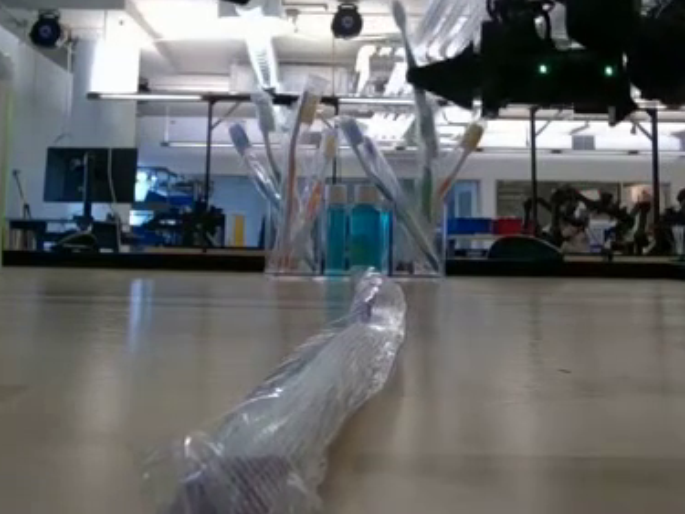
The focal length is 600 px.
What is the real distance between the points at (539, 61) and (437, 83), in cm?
9.9
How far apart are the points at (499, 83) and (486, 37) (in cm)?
4.2
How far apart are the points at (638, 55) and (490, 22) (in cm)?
13.3
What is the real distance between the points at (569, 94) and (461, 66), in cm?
10.6
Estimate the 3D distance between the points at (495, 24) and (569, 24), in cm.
11.0
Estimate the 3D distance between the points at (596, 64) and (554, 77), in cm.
3.9
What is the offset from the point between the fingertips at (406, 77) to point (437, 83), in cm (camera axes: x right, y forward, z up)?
2.8, -2.5, -1.0
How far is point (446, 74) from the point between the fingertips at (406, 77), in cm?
4.5
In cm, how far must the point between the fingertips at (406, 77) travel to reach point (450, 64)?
5.0
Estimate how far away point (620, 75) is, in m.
0.56
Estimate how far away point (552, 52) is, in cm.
57.8
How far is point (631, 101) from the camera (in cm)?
56.6
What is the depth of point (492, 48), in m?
0.53
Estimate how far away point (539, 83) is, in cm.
57.8
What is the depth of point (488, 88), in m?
0.54
